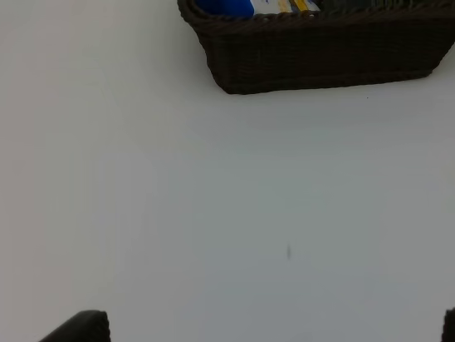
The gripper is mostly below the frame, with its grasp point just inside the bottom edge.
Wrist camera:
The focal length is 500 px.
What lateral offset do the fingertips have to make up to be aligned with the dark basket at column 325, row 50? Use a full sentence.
Lining my fingers up with the dark basket at column 325, row 50 takes a sideways move of 5.8 centimeters right.

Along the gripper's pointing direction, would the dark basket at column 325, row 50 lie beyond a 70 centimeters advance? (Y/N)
N.

